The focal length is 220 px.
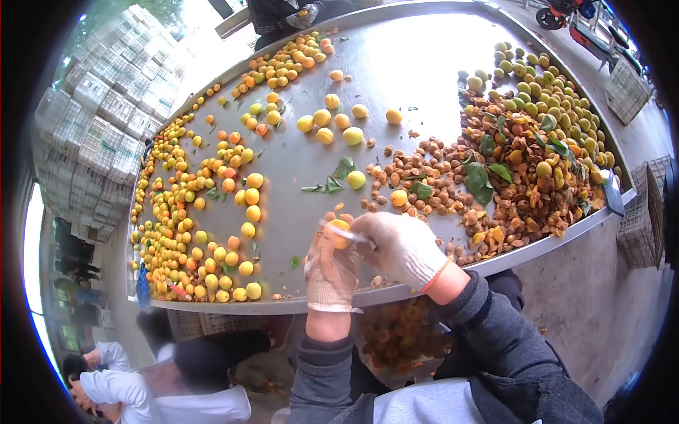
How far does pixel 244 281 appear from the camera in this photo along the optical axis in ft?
1.566

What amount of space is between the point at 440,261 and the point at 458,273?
0.031 m

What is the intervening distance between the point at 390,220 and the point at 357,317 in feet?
1.281

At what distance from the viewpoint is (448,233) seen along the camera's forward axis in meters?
0.386

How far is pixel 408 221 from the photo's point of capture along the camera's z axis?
273 millimetres

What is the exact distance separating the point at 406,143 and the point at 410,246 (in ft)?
0.998

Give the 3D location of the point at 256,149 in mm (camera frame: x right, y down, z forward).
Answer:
(-274, -191, 585)

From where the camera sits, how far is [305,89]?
604mm

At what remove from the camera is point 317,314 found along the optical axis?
263 millimetres

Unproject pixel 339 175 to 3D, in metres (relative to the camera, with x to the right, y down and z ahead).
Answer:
(-0.023, -0.088, 0.485)

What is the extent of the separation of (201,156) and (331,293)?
79.2 cm

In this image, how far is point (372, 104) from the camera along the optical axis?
0.521 meters

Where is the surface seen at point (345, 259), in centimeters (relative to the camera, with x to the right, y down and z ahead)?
(-0.5, 6.8, 32.1)

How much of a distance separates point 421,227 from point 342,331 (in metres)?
0.184

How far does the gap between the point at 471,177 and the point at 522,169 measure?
0.128m

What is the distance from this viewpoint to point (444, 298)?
24.2cm

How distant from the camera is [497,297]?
244 mm

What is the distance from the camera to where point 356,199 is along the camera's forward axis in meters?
0.473
